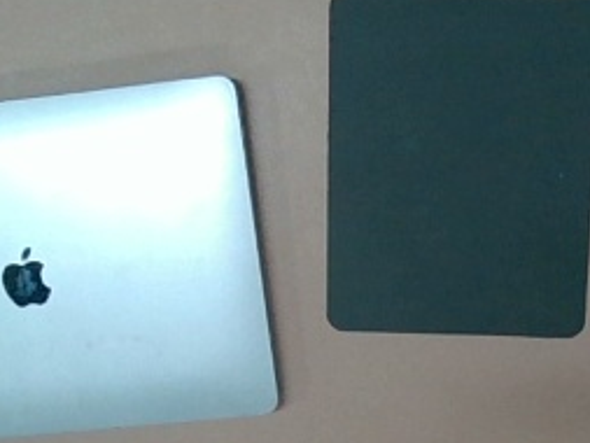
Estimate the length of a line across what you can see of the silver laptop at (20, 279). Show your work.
Physical span ≈ 21.1 cm
Edge pixels: (0, 104), (39, 432)
Span in the image = √((39 - 0)² + (432 - 104)²) = 330 px
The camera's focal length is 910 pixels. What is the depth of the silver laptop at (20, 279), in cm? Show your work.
Depth = focal length · physical span / span in the image = 910 · 21.1 / 330 = 58.2 cm
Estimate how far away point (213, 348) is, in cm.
58.0
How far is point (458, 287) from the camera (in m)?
0.574
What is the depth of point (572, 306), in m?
0.575
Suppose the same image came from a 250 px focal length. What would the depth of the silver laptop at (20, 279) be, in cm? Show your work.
Depth = focal length · physical span / span in the image = 250 · 21.1 / 330 = 16.0 cm
